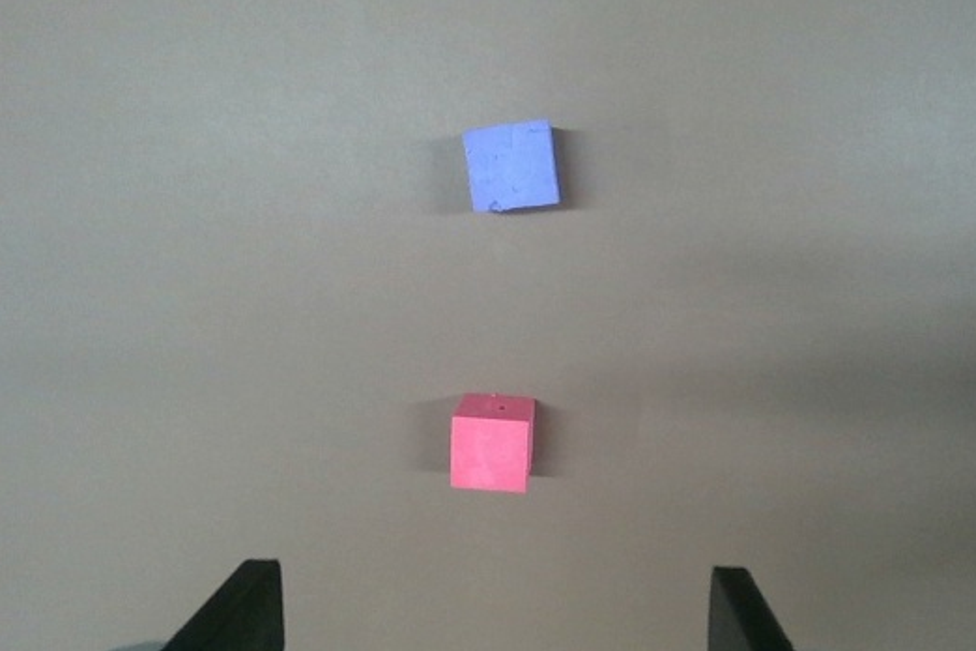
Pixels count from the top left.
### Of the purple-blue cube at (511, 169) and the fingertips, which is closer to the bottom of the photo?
the fingertips

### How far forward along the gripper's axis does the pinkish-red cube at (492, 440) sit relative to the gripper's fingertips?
around 39.1 cm

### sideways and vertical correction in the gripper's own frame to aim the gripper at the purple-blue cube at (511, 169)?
1.2 cm left / 14.8 cm up

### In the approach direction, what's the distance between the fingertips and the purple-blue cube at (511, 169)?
around 36.6 cm

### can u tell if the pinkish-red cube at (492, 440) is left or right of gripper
left

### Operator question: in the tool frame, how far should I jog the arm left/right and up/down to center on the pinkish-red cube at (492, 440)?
2.9 cm left / 5.5 cm down

